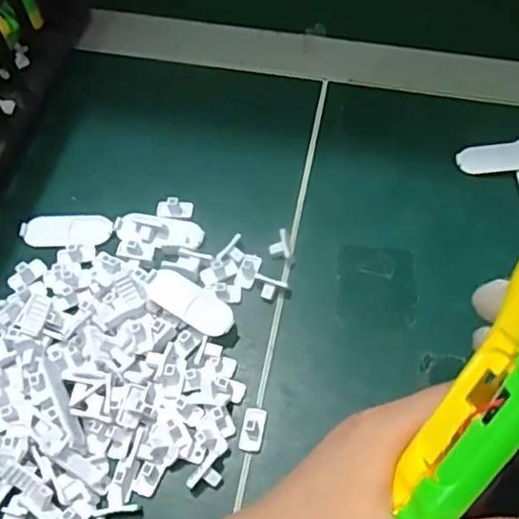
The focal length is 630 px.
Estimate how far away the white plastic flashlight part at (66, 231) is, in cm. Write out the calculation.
Edge pixels: (19, 232), (113, 230)
Actual span ≈ 5.3 cm
Span in the image = sqrt((113 - 19)^2 + (232 - 230)^2) = 94 px
Depth = focal length * actual span / span in the image = 630 * 5.3 / 94 = 35.5 cm
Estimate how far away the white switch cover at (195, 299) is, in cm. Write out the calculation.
Edge pixels: (152, 279), (231, 327)
Actual span ≈ 4.8 cm
Span in the image = sqrt((231 - 152)^2 + (327 - 279)^2) = 92 px
Depth = focal length * actual span / span in the image = 630 * 4.8 / 92 = 32.9 cm
